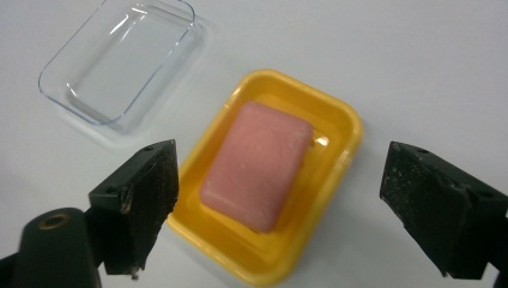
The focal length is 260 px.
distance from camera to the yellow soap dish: 16.4 cm.
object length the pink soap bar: 7.3 cm.
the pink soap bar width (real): 5.1 cm.
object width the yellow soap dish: 9.1 cm.
